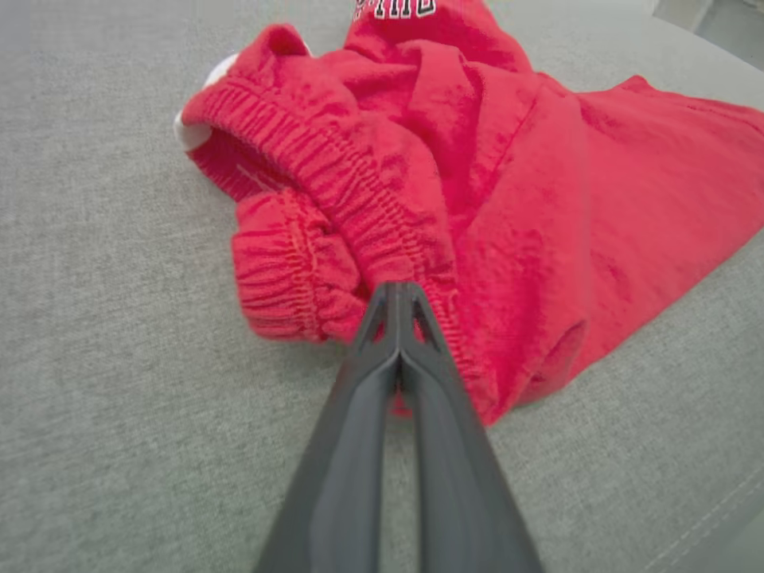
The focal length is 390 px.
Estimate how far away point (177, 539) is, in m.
0.09
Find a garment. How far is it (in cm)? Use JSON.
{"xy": [409, 157], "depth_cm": 12.2}
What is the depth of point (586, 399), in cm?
13.7
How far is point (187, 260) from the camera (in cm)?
13.2
